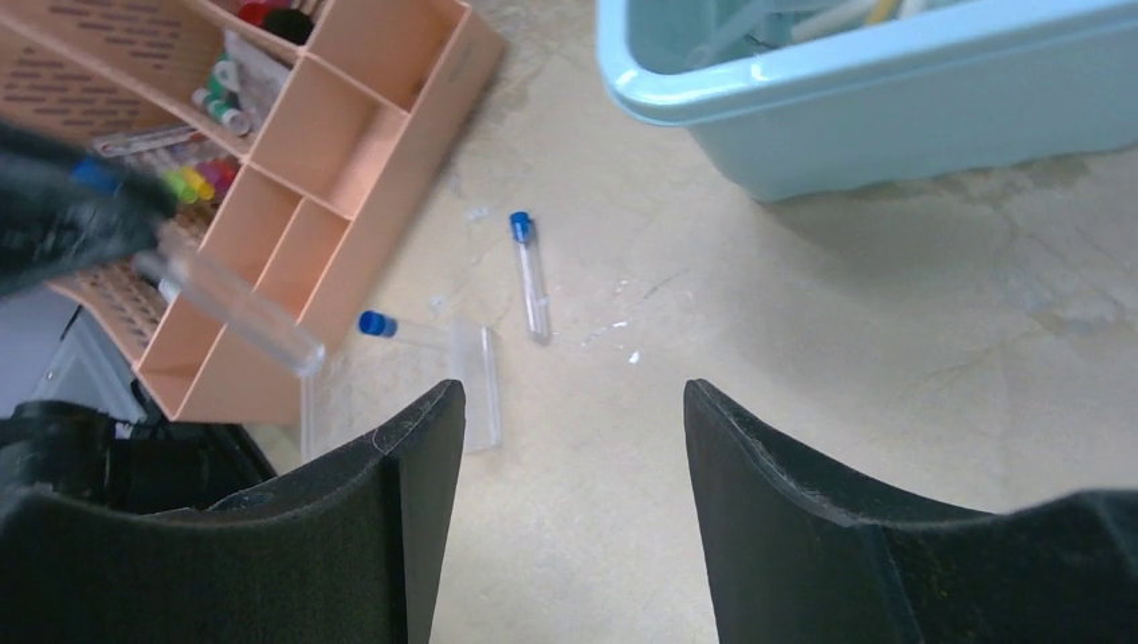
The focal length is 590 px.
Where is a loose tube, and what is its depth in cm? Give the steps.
Pixel: (532, 282)
Edges: (520, 210), (543, 344)
Size in pixels = sqrt((543 - 520)**2 + (344 - 210)**2) = 136 px
Real size ~ 8.7 cm
Distance = focal length * real size / size in pixels = 590 * 8.7 / 136 = 37.7 cm
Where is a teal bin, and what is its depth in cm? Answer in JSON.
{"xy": [913, 128], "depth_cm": 21.7}
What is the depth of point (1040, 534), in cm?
3.9
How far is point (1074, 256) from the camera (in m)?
0.25
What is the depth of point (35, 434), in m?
0.35
